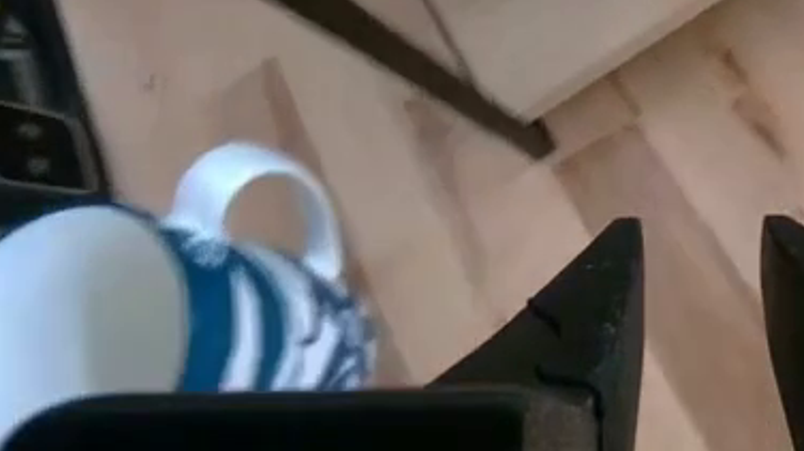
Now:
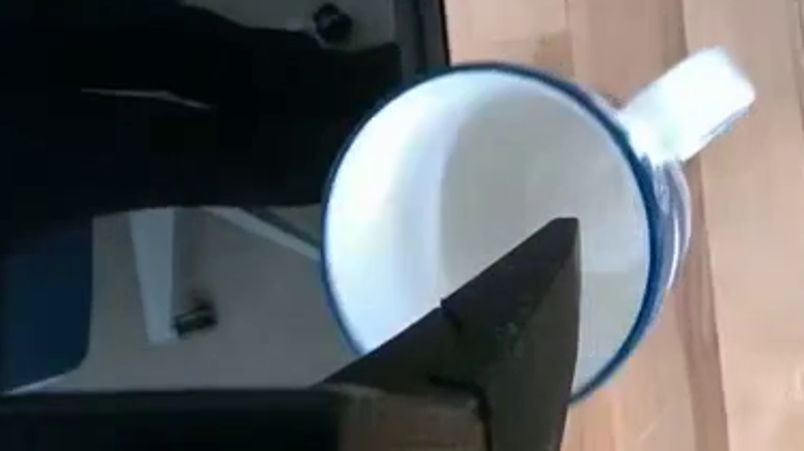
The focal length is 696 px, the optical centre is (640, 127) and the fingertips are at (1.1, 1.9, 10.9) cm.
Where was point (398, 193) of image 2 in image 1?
[25, 330]
